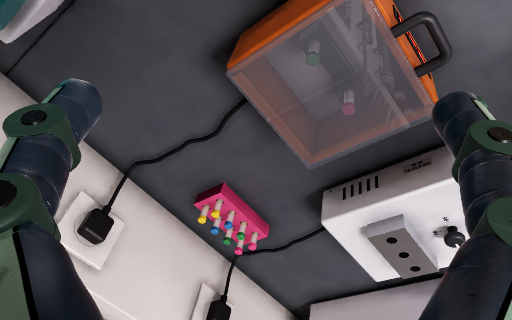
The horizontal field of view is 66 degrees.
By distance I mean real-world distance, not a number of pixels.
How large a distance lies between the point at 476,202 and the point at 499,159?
0.01 metres

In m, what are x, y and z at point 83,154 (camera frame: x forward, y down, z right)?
(0.607, -0.008, -0.263)

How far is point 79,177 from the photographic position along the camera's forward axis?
58.7 cm

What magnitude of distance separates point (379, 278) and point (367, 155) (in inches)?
7.85

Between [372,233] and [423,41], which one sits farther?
[372,233]

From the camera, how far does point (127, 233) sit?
2.020 ft

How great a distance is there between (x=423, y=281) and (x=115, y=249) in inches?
20.18

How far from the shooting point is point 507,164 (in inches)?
2.61

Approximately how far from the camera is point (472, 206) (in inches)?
2.55

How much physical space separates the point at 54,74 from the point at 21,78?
0.06 meters

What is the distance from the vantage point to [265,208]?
648 mm

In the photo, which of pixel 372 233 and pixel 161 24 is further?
pixel 372 233

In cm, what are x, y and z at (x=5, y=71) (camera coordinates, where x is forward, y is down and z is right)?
(55.2, -12.3, -34.8)

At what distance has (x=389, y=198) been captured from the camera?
1.606 ft

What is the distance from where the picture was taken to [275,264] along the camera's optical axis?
75.3 cm

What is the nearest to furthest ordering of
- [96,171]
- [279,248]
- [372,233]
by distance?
1. [372,233]
2. [96,171]
3. [279,248]

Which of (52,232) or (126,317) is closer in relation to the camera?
(52,232)

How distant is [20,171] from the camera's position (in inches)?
2.58

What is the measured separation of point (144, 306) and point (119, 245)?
3.85 inches

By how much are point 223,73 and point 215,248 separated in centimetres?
38.2

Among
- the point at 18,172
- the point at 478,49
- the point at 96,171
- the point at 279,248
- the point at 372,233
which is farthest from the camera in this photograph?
the point at 279,248

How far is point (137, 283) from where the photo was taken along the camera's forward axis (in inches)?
23.50

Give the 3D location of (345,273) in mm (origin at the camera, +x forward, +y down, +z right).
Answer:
(731, 208, 164)
